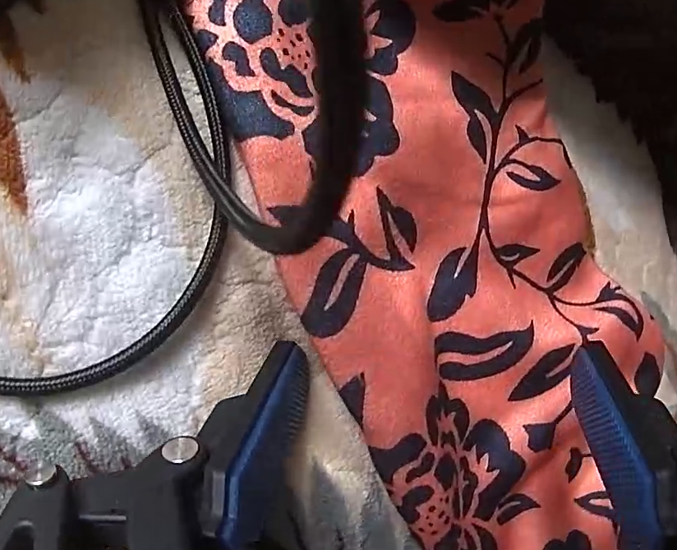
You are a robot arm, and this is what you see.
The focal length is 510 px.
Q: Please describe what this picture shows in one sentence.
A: A gripper with blue-padded fingers is positioned over a coral fabric item with a dark floral pattern, which lies on a plush cream surface near a black cable.
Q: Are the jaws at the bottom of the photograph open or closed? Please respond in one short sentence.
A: The jaws are open.
Q: Does the camera see the spot at pixel <245, 97> from a shorter distance than the spot at pixel <556, 522>?
A: Yep
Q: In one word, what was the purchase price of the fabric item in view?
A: Unknown
Q: How far from the camera would you say the plush cream blanket at <52, 181> is?
A: Roughly 0.095 m
Q: i need the depth for the spot at pixel <550, 529>
A: Roughly 0.150 m
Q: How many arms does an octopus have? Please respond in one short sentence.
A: An octopus has eight arms.
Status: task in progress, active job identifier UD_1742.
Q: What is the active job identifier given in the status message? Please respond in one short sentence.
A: The active job identifier is UD_1742.
